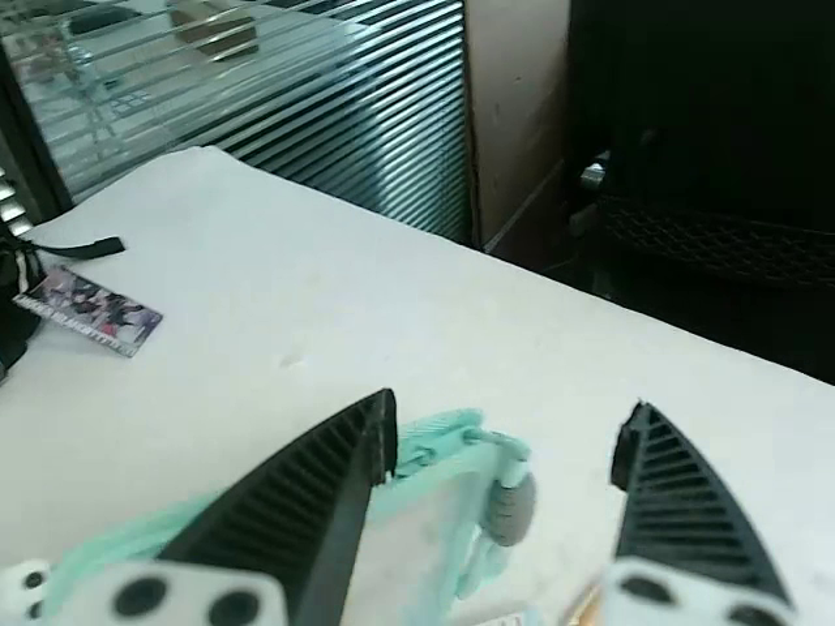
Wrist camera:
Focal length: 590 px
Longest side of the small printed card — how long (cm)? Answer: 9.9
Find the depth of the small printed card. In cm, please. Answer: 48.3
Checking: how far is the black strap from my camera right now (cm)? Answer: 55.8
